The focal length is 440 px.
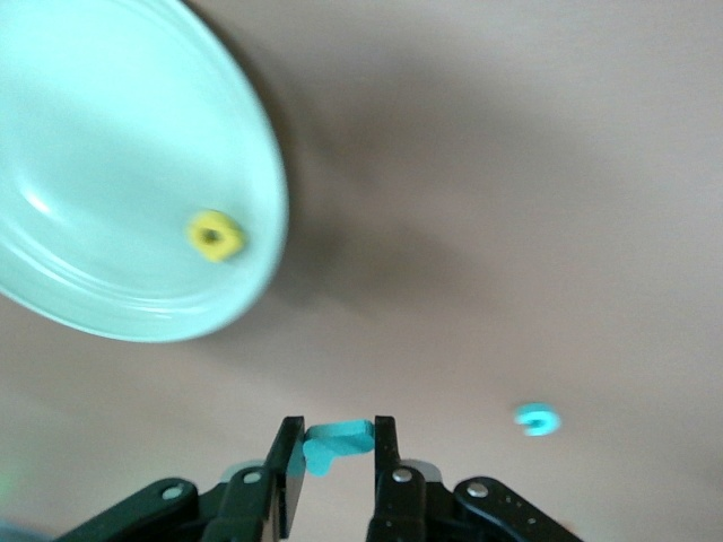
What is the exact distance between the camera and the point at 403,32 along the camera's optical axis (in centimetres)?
18.5

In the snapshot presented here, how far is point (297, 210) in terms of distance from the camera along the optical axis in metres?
0.233

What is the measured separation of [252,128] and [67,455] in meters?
0.355

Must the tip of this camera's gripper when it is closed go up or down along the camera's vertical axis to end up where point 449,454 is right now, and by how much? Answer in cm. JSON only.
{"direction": "down", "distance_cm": 7.2}

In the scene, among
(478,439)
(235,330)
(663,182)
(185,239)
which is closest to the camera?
(663,182)

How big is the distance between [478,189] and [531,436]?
7.59 inches

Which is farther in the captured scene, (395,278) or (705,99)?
(395,278)

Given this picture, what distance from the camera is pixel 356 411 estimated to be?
312mm

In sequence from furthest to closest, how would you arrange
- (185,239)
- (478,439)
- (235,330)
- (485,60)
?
(478,439) > (235,330) > (185,239) > (485,60)

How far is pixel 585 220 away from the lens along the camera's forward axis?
22.2cm

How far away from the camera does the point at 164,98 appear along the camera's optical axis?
205mm

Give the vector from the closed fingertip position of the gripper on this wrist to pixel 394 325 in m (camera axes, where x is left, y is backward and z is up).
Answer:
(-0.029, -0.104, 0.032)

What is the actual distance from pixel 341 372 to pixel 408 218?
0.393 ft

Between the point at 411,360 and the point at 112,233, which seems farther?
the point at 411,360

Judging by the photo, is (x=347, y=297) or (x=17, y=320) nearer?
(x=347, y=297)

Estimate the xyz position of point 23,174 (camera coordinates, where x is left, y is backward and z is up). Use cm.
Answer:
(18.3, -23.2, 5.4)

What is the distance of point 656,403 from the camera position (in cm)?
28.3

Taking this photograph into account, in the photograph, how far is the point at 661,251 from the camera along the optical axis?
0.227 meters

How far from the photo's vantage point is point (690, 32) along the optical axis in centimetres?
17.6

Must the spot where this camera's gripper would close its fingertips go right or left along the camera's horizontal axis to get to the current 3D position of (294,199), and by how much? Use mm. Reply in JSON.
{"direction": "left", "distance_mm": 27}

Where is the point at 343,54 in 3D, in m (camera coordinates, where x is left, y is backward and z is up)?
(0.009, -0.192, 0.097)

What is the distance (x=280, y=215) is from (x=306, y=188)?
2.8 cm

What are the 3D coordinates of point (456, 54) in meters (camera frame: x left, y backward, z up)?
(-0.040, -0.188, 0.095)

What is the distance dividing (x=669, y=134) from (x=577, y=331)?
0.116 meters

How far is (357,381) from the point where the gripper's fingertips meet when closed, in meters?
0.133

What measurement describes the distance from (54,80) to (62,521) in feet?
1.467

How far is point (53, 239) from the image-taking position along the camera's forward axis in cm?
25.1
